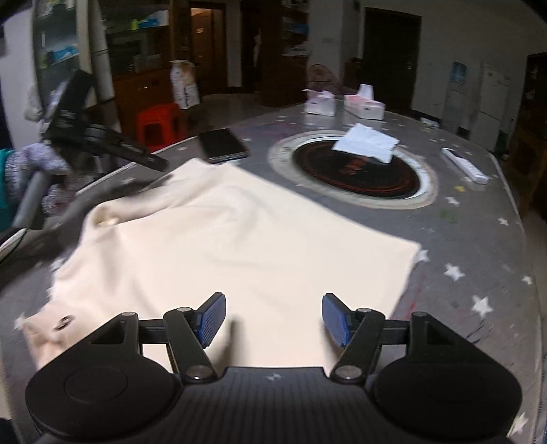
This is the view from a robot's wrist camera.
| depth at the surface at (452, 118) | 326.8 centimeters |
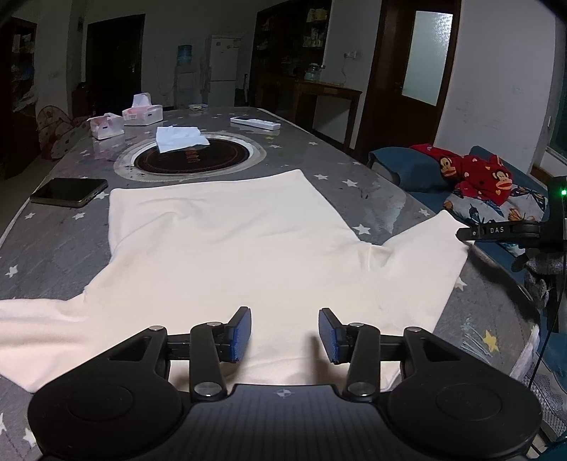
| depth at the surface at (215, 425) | 4.7 centimeters |
